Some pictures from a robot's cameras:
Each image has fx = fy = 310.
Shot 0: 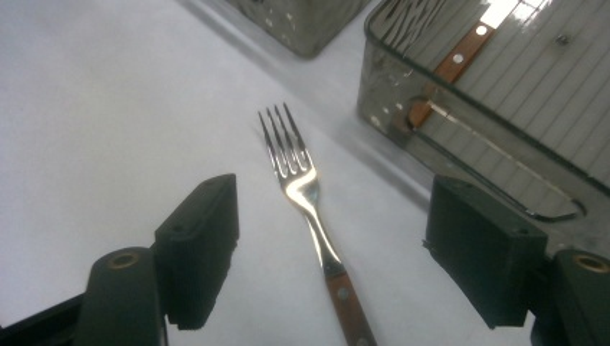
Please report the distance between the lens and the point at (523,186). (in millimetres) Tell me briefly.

The camera is 186 mm from the point at (523,186).

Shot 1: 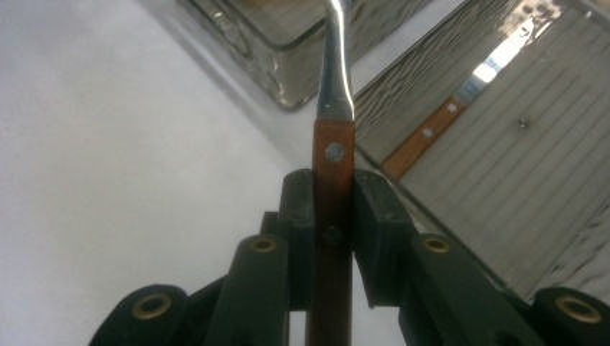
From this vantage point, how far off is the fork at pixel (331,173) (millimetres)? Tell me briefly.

86 mm or so.

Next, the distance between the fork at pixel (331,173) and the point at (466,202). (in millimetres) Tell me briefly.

Around 166 mm, point to point.

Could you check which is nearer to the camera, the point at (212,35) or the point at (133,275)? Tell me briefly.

Going with the point at (133,275).

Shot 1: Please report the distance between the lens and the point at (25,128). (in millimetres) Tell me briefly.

Somewhere near 230 mm.

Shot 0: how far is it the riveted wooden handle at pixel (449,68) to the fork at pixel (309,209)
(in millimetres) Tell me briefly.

About 131 mm.

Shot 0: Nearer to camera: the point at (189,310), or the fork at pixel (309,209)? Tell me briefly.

The point at (189,310) is nearer.

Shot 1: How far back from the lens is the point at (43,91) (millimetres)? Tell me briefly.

Somewhere near 239 mm.

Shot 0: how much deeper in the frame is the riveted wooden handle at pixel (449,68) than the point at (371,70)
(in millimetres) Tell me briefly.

Close to 55 mm.

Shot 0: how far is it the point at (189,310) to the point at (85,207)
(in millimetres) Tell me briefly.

About 177 mm.

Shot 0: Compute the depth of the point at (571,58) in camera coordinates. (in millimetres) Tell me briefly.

Roughly 206 mm from the viewpoint.

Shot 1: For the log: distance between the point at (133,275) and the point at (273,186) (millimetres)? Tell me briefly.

Best guess: 109 mm.

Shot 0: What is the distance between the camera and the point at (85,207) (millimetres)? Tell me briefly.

Roughly 201 mm.

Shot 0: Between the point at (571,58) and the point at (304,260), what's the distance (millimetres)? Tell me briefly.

219 mm or so.

